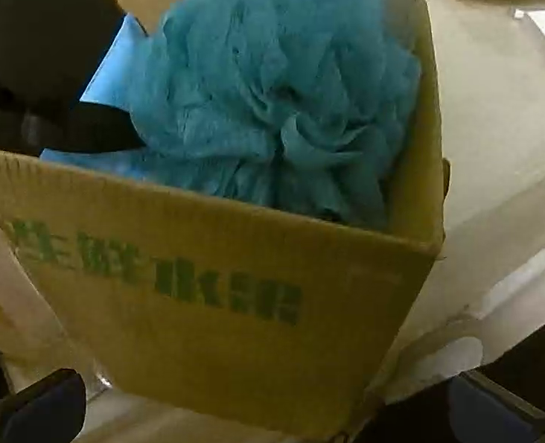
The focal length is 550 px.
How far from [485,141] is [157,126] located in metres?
0.32

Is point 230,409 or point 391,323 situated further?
point 230,409

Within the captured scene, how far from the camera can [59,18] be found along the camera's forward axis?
25.7 centimetres

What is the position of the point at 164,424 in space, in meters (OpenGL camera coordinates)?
(-0.064, -0.120, -0.310)

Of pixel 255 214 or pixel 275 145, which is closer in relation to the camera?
pixel 255 214

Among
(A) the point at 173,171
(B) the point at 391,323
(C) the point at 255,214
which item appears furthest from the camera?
(A) the point at 173,171

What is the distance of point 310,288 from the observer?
6.83 inches

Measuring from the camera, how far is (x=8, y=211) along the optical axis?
7.14 inches

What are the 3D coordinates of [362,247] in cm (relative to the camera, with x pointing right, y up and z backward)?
(2.5, -0.7, -15.6)

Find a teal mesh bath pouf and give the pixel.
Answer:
(277, 72)

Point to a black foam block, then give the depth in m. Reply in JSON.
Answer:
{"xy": [30, 6], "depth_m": 0.254}

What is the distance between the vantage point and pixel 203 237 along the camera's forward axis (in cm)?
16.7

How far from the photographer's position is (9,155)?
0.16 metres

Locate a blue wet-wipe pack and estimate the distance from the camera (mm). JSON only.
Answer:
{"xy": [105, 72], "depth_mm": 234}

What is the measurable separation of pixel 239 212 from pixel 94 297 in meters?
0.08

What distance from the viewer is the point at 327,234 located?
155 millimetres

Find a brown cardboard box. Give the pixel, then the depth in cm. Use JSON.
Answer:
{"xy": [202, 288], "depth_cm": 18.6}

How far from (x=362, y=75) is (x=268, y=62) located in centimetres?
3.3

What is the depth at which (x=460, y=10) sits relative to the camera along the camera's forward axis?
0.55 metres

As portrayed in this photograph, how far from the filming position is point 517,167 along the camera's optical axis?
0.42 meters

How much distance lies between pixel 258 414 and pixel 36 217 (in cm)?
13.9
